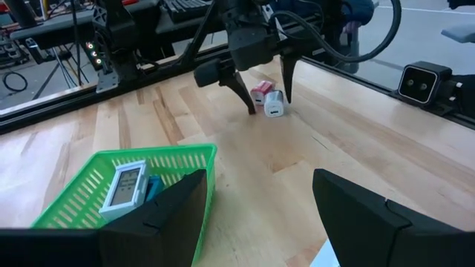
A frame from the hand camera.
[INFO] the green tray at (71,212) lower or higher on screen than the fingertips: lower
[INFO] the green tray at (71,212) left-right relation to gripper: left
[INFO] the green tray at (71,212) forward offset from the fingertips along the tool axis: 99 millimeters
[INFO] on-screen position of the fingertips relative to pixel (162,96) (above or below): below
